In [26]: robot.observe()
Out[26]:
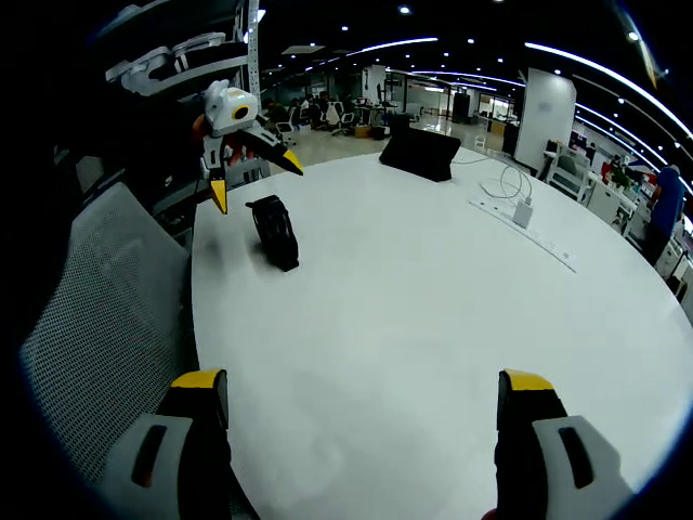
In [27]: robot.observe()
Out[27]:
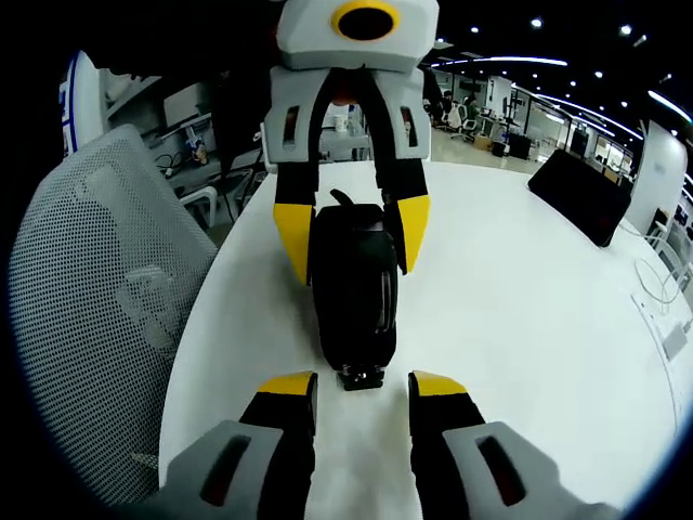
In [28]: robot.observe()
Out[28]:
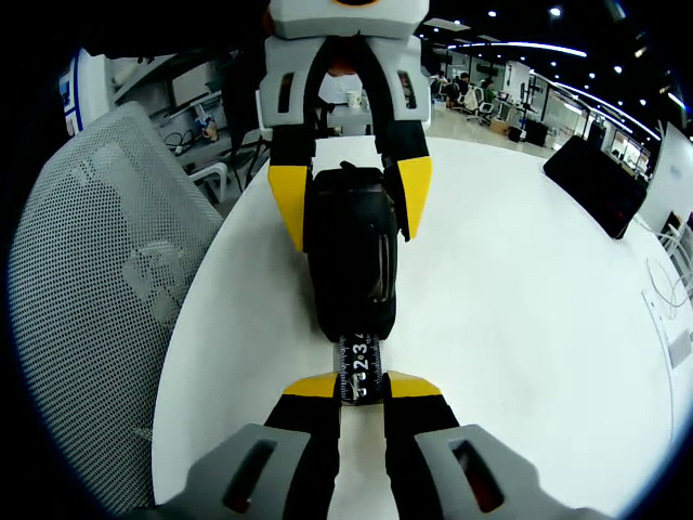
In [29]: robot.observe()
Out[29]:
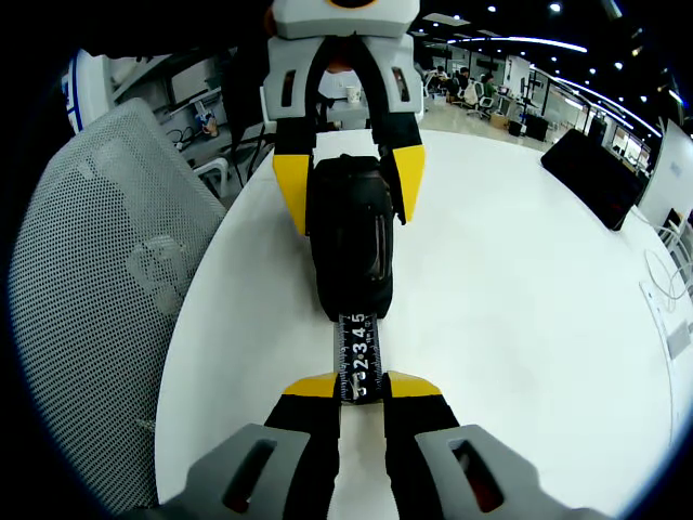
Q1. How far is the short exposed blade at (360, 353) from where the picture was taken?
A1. The depth is 0.13 m.

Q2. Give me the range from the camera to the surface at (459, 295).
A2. I'd say 0.16 m.

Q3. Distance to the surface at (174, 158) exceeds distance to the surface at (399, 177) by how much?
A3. The gap is 0.05 m.

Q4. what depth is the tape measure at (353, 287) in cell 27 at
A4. Its depth is about 0.11 m.

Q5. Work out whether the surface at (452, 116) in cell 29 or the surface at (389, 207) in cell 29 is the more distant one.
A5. The surface at (452, 116) in cell 29 is the farther one.

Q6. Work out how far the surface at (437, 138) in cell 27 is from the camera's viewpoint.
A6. Depth: 3.79 m.

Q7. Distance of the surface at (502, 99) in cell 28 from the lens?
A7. Looks like 2.97 m.

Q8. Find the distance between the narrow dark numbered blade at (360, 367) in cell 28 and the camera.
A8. It's 0.12 m away.

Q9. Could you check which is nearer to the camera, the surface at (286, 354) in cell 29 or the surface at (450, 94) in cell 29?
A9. Going with the surface at (286, 354) in cell 29.

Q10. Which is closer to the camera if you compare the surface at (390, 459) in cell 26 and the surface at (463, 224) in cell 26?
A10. The surface at (390, 459) in cell 26 is in front.

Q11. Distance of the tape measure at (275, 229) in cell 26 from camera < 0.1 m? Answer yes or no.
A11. No

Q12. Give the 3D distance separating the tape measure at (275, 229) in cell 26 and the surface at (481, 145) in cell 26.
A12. About 5.33 m.

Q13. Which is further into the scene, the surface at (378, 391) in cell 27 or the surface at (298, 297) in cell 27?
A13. The surface at (298, 297) in cell 27, I'd say.

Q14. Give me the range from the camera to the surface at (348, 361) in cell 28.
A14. Roughly 0.12 m from the viewpoint.

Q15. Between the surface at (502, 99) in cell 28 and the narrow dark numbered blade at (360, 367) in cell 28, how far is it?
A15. The distance is about 5.35 m.

